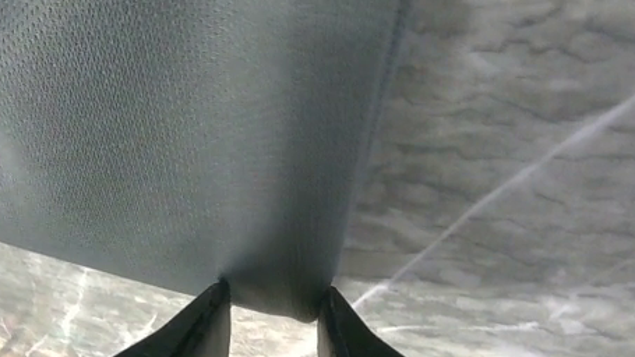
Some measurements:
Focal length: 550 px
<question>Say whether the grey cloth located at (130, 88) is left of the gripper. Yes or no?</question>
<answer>yes</answer>
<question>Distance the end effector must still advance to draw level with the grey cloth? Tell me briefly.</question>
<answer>About 1.1 centimetres along the axis.</answer>
